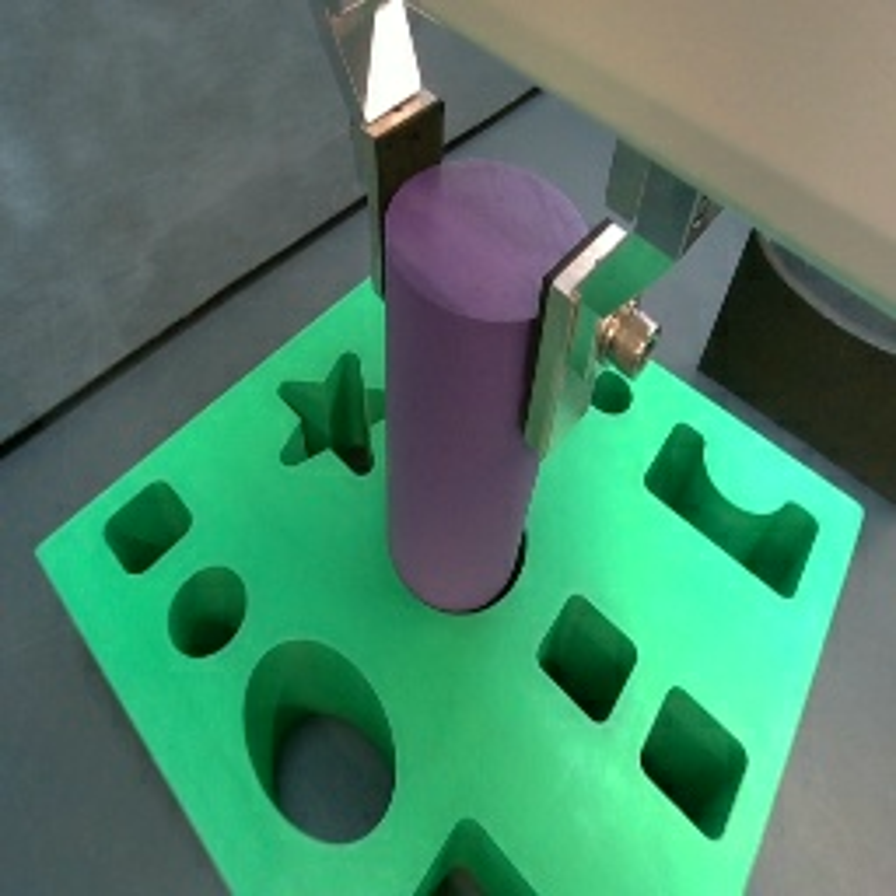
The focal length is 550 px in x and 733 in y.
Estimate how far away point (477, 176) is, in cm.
13.7
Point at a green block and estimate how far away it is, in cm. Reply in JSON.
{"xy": [628, 715], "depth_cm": 17.7}
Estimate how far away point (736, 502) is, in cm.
22.2
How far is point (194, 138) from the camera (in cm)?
33.9
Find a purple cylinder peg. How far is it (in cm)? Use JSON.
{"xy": [470, 246], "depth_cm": 12.4}
